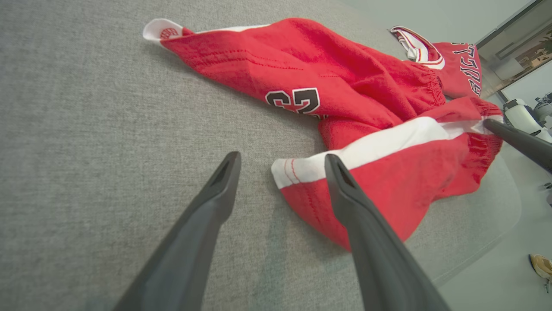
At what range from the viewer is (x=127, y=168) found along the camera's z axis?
98 millimetres

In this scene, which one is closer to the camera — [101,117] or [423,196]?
[101,117]

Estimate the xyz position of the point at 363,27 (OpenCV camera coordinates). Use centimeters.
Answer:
(13.9, -19.2, 33.0)

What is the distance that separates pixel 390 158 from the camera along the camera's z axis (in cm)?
13.0

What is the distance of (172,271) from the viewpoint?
0.055 meters

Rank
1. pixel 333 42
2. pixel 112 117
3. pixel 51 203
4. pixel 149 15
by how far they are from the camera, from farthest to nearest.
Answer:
pixel 333 42 > pixel 149 15 > pixel 112 117 > pixel 51 203

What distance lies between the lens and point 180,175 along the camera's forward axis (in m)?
0.107

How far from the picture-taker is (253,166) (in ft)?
0.420

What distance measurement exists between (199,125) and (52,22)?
0.316 ft

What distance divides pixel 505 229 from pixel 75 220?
481 mm

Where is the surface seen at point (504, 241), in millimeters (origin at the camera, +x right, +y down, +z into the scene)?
(329, 135, 283)

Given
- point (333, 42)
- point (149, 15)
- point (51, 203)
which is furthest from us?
point (333, 42)

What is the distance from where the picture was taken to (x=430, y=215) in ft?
0.655

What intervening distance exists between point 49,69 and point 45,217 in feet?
0.235

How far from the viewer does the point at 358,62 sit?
0.179 meters

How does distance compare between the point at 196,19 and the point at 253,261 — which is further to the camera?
the point at 196,19

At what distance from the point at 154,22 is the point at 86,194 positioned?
0.100 meters

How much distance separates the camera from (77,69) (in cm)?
10.3

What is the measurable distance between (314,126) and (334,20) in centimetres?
19.9

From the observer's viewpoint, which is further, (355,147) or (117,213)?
(355,147)

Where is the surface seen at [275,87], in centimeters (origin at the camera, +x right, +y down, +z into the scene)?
(-0.1, -3.9, 13.4)

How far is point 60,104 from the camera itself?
0.094m

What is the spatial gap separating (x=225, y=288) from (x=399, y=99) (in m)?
0.188
